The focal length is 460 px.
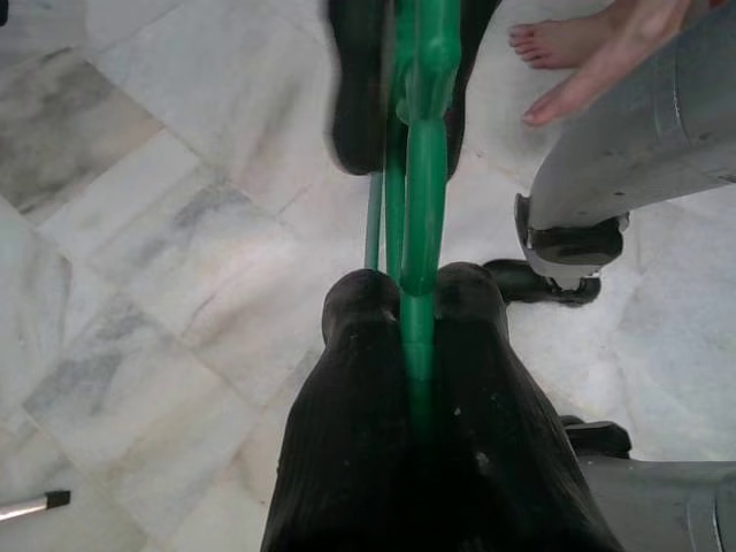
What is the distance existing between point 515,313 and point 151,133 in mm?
760

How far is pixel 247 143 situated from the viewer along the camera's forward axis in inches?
33.72

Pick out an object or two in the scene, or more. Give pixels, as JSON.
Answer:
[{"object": "green hanger", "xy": [426, 171]}]

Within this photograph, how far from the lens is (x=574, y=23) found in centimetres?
82.2

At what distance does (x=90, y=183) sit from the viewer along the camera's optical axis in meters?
0.884

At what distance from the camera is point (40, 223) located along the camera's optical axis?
2.879 feet

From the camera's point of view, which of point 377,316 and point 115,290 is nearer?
point 377,316

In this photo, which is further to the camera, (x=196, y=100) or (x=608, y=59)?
(x=196, y=100)

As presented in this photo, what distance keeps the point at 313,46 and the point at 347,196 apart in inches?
12.63

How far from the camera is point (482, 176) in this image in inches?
30.96

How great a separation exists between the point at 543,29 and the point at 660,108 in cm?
70.9

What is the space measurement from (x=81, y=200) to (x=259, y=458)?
0.597 metres

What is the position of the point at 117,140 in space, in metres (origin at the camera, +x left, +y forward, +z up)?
(0.496, 0.896, 0.275)

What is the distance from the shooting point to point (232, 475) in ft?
2.447

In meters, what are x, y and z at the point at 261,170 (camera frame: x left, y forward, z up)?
(0.198, 0.842, 0.201)

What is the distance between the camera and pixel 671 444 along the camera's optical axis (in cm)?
70.4

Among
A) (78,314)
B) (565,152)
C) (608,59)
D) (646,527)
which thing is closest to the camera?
(646,527)

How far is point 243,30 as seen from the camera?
2.989ft
